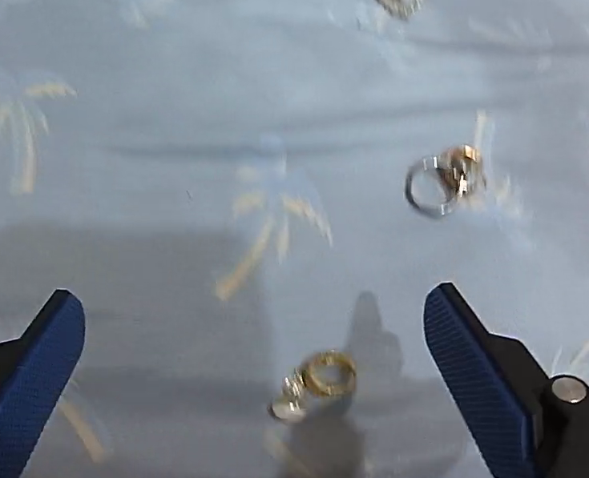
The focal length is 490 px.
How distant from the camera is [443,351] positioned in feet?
0.365

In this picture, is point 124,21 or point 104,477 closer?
point 104,477

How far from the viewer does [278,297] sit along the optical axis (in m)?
0.154

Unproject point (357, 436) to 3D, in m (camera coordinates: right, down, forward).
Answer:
(0.020, 0.061, 0.141)

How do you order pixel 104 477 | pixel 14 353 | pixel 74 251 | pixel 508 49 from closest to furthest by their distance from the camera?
pixel 14 353
pixel 104 477
pixel 74 251
pixel 508 49

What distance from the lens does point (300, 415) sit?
141mm

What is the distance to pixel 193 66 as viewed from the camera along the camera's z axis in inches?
7.09

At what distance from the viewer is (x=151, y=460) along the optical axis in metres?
0.129

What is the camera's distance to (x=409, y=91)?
192 mm

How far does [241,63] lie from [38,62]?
0.084 m

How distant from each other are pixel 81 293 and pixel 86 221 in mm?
25

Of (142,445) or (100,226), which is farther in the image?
(100,226)

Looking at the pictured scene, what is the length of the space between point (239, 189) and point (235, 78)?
48mm

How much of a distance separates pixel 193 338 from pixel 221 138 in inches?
2.79

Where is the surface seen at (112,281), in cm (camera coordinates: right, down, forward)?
(-5.6, 1.4, 14.7)

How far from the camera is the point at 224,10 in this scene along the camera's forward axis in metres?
0.193

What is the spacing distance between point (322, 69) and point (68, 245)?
0.118 metres

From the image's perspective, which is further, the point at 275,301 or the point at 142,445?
the point at 275,301

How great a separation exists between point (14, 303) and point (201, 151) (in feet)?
0.271

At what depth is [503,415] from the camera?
80 millimetres

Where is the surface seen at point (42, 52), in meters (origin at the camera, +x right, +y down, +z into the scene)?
(-0.103, -0.074, 0.172)

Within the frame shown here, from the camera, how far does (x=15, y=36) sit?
0.174m

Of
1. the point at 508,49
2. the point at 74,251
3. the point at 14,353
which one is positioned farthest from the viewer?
the point at 508,49
